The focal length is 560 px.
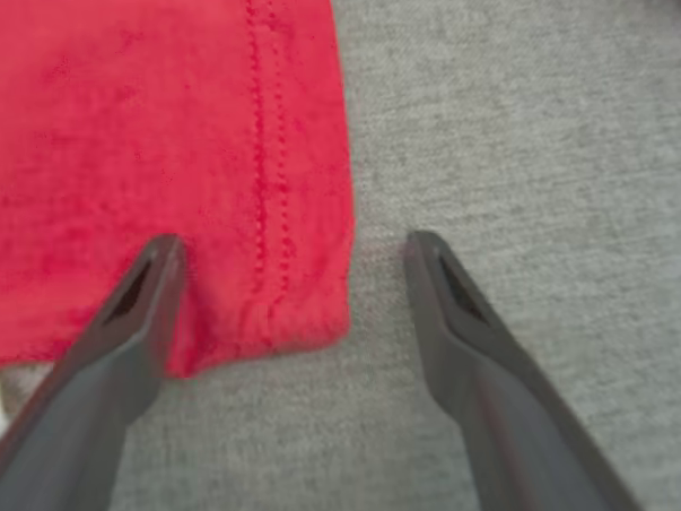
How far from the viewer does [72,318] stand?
0.092 meters

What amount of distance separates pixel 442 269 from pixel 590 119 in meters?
0.047

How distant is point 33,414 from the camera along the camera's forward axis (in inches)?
2.64

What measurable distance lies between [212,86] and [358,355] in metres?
0.057

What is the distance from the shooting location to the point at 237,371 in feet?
0.306

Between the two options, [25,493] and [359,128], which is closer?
[25,493]

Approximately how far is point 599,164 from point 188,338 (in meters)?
0.083

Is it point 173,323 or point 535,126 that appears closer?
point 173,323

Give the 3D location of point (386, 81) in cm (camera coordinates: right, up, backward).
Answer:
(0.9, 3.5, -11.1)

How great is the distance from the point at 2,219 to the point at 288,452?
6.5cm

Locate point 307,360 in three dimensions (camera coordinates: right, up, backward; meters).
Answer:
(-0.006, -0.017, -0.095)

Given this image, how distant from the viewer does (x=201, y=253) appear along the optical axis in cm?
9.7

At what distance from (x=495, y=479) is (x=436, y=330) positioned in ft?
0.073

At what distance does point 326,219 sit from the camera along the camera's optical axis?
0.329 ft

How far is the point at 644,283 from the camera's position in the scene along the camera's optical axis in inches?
4.15

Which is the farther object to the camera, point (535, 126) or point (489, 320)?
point (535, 126)

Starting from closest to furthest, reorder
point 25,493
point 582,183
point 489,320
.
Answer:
1. point 25,493
2. point 489,320
3. point 582,183

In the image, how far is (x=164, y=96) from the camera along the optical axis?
10.3 centimetres

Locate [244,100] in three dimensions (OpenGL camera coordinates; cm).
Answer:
(-1.8, 3.0, -10.5)

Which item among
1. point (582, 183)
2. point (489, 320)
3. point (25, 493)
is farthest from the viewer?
point (582, 183)

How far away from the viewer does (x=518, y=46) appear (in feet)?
0.382

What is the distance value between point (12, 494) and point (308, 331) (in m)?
0.049

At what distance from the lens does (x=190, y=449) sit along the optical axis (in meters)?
0.090
